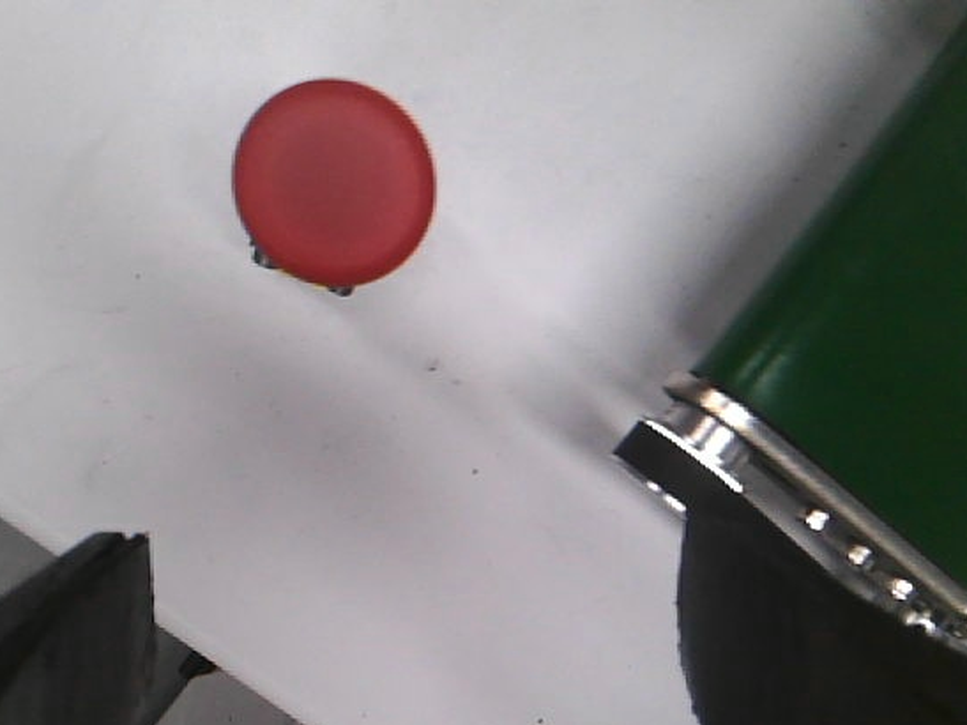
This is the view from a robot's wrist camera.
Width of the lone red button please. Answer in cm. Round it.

4 centimeters

